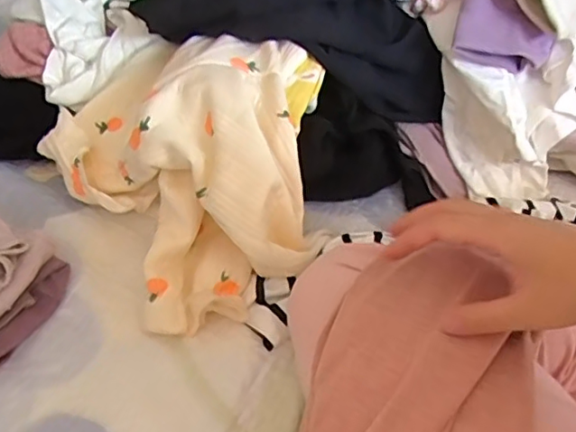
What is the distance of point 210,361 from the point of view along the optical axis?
1.818 ft

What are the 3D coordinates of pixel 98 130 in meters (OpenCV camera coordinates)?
(-0.226, -0.102, 0.700)

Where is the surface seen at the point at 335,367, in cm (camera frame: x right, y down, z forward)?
(3.4, 10.9, 42.2)

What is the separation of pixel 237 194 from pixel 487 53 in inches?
11.82

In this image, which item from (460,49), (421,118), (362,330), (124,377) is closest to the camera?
(362,330)

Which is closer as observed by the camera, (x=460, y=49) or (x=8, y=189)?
(x=460, y=49)

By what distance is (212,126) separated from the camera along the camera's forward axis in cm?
57.5

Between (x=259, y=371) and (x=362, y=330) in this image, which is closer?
(x=362, y=330)

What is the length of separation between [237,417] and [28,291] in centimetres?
26.3

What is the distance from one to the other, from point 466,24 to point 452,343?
376 millimetres

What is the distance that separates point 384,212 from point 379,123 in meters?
0.104

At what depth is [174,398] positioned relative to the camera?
1.731ft

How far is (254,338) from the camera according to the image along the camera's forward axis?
563 millimetres

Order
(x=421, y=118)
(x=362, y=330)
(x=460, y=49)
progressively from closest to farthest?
(x=362, y=330) → (x=460, y=49) → (x=421, y=118)

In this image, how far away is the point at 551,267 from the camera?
348 mm

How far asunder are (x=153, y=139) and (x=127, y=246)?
0.506 ft

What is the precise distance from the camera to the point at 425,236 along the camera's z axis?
0.389 metres

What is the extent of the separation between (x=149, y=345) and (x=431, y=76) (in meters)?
0.429

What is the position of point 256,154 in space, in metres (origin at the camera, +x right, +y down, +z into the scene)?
(-0.029, -0.058, 0.555)

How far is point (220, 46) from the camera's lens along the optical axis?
651 millimetres

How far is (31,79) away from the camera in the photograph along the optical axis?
79.4 centimetres

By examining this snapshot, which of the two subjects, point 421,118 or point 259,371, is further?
point 421,118

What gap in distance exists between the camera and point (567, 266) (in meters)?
0.346
